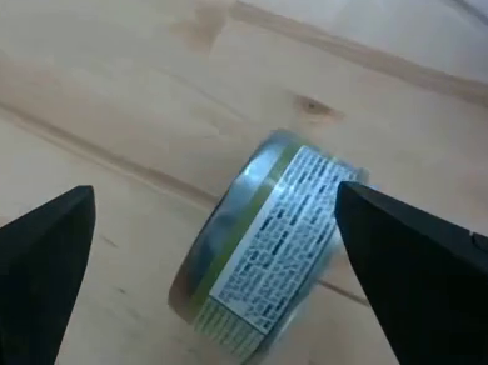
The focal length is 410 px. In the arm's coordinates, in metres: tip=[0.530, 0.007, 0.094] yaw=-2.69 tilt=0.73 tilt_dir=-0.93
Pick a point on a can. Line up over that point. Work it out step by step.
Can: pixel (270, 243)
Where the gripper would land: (229, 221)
Gap right in the image ~ 0.012 m
Gap up in the image ~ -0.007 m
Image right, in the arm's axes = (cos(yaw), sin(yaw)) = (cos(-2.69), sin(-2.69)) = (-0.900, -0.436)
Image up, in the arm's axes = (-sin(yaw), cos(yaw)) = (0.436, -0.900)
Move = gap right * image right + gap up * image up = 0.012 * (-0.900, -0.436) + (-0.007) * (0.436, -0.900) = (-0.014, 0.001) m
Goal = tip + move = (0.530, 0.007) + (-0.014, 0.001) = (0.516, 0.008) m
Length of the move = sqrt((-0.014)**2 + 0.001**2) = 0.014 m
Lined up before the move (within 0.02 m)? 0.014 < 0.02, so yes
